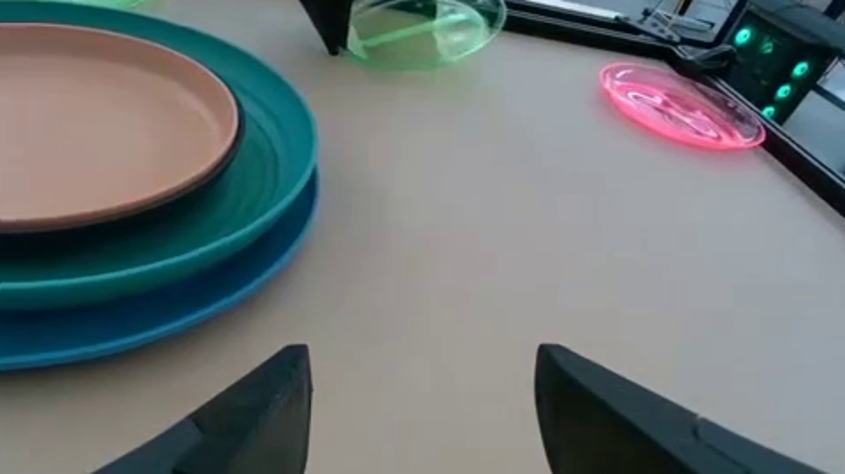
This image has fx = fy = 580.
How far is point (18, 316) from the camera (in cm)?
19.9
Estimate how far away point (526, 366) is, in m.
0.268
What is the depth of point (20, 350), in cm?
19.1
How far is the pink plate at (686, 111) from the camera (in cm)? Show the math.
Physical size ~ 15.7 cm
Edge pixels: (601, 74), (757, 144)
Size in the image = sqrt((757 - 601)**2 + (144 - 74)**2) = 171 px
Depth = focal length * physical size / size in the image = 580 * 15.7 / 171 = 53.3 cm
